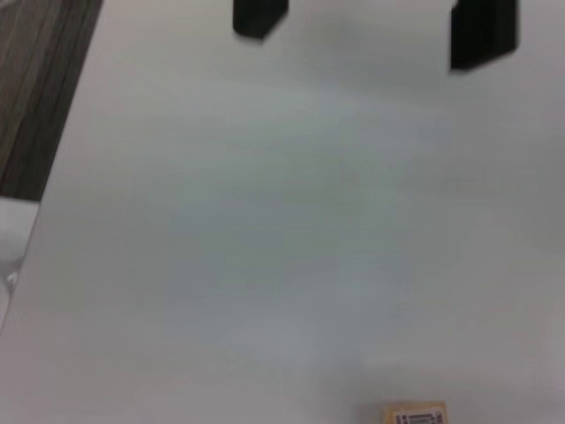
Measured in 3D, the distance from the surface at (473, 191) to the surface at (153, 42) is 16.2 centimeters.
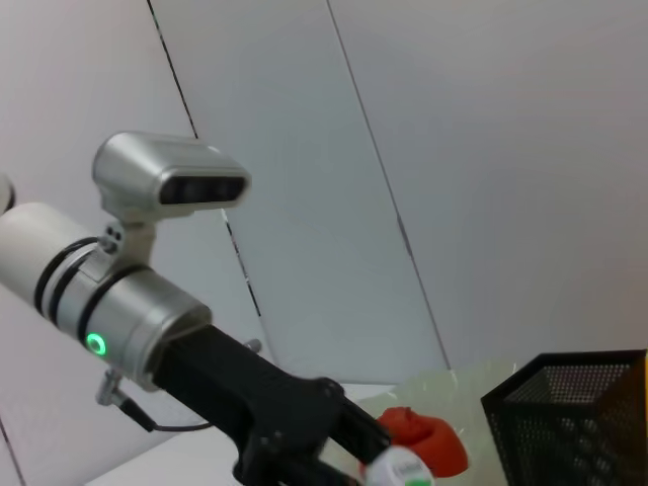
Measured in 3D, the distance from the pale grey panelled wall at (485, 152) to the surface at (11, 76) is 66.6 centimeters.
